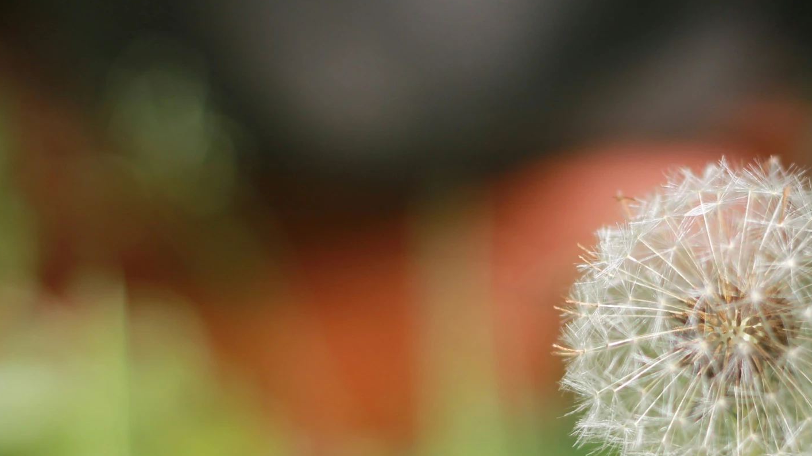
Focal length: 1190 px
the brown seed core est. width - 1.5 cm
